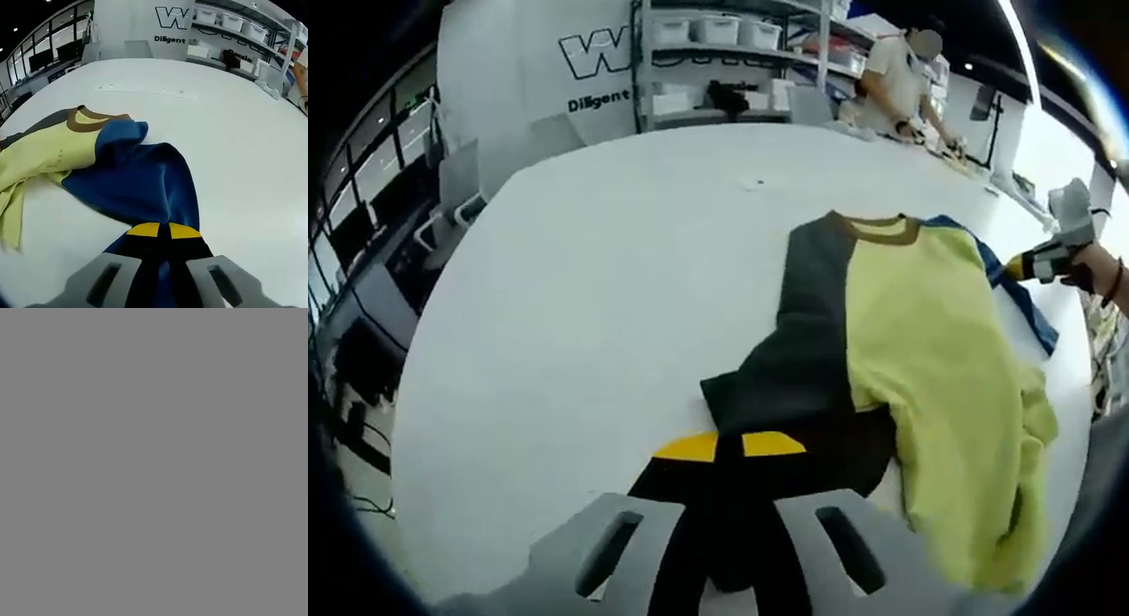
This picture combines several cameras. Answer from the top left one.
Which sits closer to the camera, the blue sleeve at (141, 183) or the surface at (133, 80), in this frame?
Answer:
the blue sleeve at (141, 183)
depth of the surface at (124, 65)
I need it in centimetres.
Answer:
57.2 cm
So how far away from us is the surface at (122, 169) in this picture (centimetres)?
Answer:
13.9 cm
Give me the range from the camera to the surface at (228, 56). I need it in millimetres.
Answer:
1340 mm
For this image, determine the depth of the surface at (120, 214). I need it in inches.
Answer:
4.5 in
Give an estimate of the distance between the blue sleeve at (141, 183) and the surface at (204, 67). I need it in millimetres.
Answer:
798 mm
